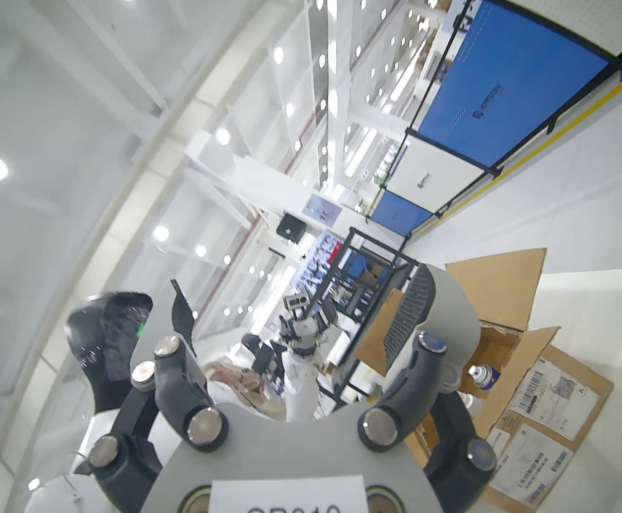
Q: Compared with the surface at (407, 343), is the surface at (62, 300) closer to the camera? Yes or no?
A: no
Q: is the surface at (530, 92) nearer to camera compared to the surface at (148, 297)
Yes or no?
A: no
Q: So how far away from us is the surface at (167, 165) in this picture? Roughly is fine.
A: 3.0 m
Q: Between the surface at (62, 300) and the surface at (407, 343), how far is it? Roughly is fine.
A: 4.4 m
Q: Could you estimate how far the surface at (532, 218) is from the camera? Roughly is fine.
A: 1.7 m
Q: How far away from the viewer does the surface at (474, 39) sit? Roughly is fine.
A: 1.7 m
